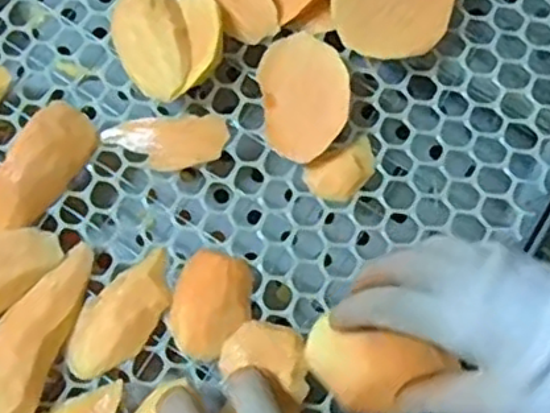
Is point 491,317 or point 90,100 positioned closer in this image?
point 491,317

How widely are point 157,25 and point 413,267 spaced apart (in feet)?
0.704

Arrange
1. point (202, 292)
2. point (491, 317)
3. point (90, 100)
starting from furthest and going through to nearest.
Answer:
point (90, 100) → point (202, 292) → point (491, 317)

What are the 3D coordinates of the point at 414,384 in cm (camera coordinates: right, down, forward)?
(7.4, 9.5, 41.7)

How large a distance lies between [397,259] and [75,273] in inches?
7.42

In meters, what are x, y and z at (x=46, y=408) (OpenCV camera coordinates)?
(-0.130, 0.115, 0.446)

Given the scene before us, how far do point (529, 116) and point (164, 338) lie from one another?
10.46 inches

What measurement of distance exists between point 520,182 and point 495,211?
2.5 centimetres

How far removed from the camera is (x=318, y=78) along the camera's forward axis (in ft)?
1.576

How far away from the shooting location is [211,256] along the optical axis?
0.457 meters

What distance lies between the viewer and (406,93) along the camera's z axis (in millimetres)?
499

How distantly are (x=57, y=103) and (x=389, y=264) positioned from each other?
9.01 inches

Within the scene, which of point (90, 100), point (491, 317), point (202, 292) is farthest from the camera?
point (90, 100)

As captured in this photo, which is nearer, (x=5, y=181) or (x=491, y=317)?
(x=491, y=317)

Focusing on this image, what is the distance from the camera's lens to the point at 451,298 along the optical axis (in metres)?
0.386

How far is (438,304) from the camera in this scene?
38.7 centimetres

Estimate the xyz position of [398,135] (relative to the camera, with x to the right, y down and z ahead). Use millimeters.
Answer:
(79, -45, 495)

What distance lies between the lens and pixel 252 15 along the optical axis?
0.495 meters

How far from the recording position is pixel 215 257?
45.4 centimetres

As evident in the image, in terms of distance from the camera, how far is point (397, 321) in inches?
15.58

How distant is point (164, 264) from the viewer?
0.466 metres

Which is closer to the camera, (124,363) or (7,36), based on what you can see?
(124,363)

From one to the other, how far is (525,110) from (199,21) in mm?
214
